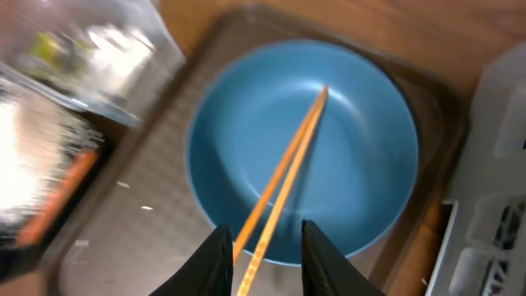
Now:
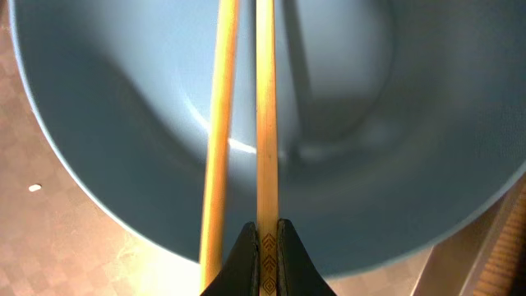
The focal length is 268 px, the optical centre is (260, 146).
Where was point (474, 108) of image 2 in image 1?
[377, 208]
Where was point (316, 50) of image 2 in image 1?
[310, 166]
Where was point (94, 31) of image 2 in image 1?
[209, 140]
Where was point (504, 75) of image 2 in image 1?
[389, 195]
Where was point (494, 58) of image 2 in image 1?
[388, 187]
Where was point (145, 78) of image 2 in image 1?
[224, 163]
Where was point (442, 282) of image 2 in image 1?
out of view
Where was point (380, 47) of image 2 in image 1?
[343, 170]
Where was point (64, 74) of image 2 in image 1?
[195, 157]
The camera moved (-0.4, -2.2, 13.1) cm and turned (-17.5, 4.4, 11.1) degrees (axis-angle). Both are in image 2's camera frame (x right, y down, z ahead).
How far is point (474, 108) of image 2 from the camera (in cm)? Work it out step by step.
Match in image 1: (377, 208)
Lens distortion: small
Corrected for the turn = (377, 208) rotated by (17.5, -4.4, -11.1) degrees = (354, 104)
Disparity in x = 354 - 474 = -120 px
Pixels from centre = 354 - 260 = 94 px
Depth = (focal length × move right - pixels from centre × move ahead) / disparity = (268 × (-0.4) - 94 × 13.1) / (-120) = (-107.2 - 1231.4) / (-120) = -1338.6 / (-120) = 11.2 cm
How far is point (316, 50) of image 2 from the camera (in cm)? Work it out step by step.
Match in image 1: (310, 166)
Lens distortion: small
Corrected for the turn = (310, 166) rotated by (17.5, -4.4, -11.1) degrees = (285, 75)
Disparity in x = 285 - 316 = -31 px
Pixels from centre = 285 - 260 = 25 px
Depth = (focal length × move right - pixels from centre × move ahead) / disparity = (268 × (-0.4) - 25 × 13.1) / (-31) = (-107.2 - 327.5) / (-31) = -434.7 / (-31) = 14.0 cm
